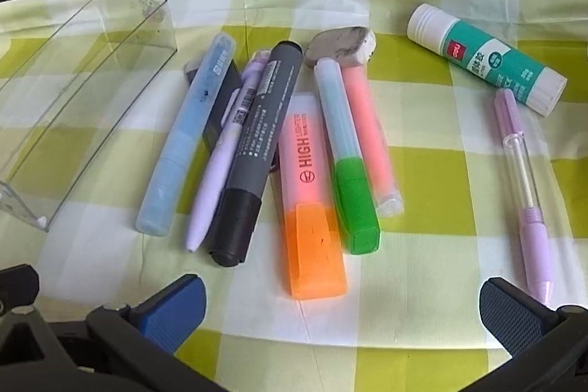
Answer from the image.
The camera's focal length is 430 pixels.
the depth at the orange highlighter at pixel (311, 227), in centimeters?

It's about 18.4 cm away.

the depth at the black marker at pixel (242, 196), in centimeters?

It's about 18.7 cm away.

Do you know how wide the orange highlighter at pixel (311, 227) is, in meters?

Probably around 0.023 m.

